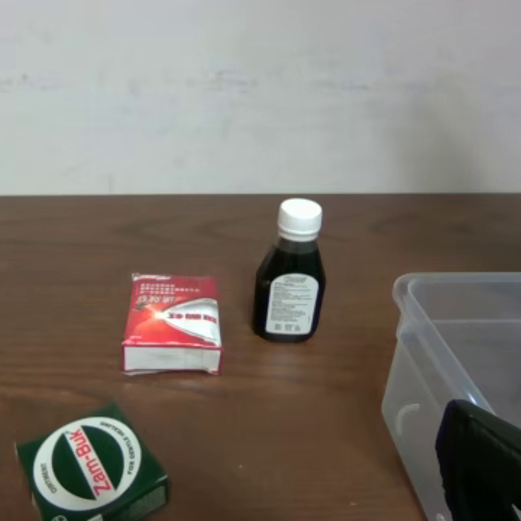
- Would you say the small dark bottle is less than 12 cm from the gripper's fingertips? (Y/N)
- N
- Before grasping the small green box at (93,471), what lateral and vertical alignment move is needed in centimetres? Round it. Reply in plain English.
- You point straight at the small green box at (93,471) after moving 6 cm left and 13 cm down.
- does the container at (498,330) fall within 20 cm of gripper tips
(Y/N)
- N
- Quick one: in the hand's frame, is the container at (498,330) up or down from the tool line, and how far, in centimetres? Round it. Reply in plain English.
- The gripper's vertical error to the container at (498,330), expressed in its own frame, is 9 cm down.
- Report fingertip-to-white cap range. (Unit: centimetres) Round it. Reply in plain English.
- Distance from the claw tips to the white cap is estimated at 25 cm.
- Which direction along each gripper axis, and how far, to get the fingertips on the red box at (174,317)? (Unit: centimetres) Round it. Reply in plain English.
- Measured from the fingertips in the tool frame, the red box at (174,317) lies 2 cm left, 12 cm down and 22 cm forward.
